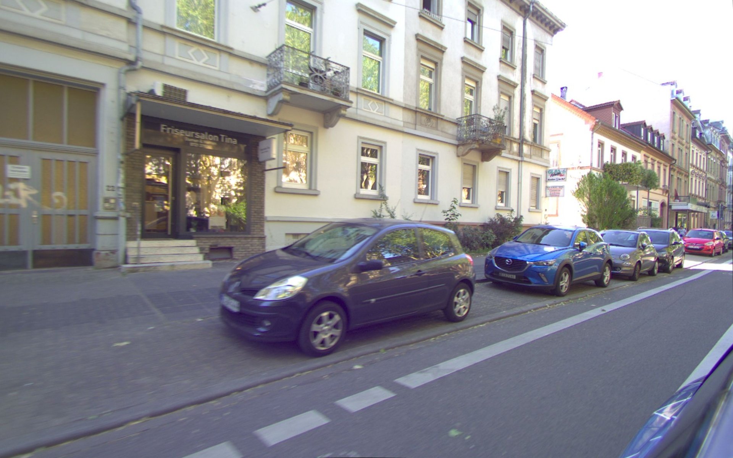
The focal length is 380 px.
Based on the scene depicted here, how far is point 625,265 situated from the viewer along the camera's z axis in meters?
11.2

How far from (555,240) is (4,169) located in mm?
11685

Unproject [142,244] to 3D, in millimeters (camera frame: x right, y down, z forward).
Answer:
(-4929, 417, 8522)

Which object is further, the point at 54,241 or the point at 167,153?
the point at 167,153

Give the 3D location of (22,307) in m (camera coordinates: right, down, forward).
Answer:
(-4.53, 1.06, 5.06)

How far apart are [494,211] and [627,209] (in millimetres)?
12349

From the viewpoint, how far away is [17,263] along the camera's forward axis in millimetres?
7390

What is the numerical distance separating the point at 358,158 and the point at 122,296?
8308 mm

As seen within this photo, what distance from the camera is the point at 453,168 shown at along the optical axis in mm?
15923

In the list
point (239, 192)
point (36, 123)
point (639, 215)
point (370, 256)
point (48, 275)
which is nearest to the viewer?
point (370, 256)

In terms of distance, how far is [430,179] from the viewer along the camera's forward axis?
15.4m

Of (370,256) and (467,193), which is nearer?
(370,256)

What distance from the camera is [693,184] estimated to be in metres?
46.9

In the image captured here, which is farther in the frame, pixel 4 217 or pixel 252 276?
pixel 4 217

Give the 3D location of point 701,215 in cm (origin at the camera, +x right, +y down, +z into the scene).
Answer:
(4527, -114, 5049)

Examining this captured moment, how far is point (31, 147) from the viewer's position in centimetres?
746

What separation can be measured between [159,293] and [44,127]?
444 cm

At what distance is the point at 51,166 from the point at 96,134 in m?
1.04

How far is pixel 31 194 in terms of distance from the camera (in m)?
7.52

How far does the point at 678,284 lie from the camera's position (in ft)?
34.3

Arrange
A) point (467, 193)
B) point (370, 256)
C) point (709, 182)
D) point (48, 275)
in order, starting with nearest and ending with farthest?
point (370, 256) → point (48, 275) → point (467, 193) → point (709, 182)

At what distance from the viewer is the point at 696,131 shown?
157 feet

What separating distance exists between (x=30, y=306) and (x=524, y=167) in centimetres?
1966
